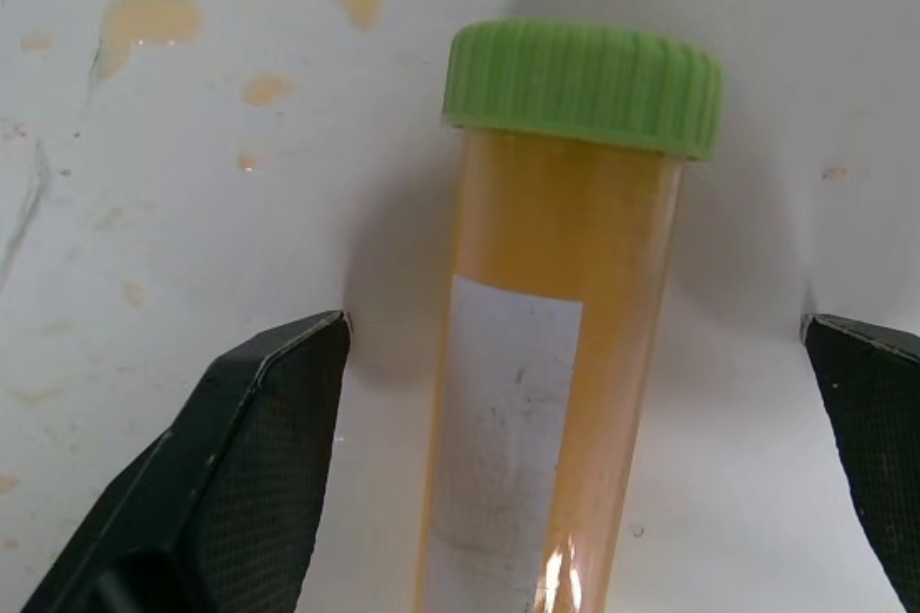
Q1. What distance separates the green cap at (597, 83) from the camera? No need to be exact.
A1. 7 cm

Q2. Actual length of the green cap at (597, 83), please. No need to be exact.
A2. 3 cm

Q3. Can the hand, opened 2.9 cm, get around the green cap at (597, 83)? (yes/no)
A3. Yes

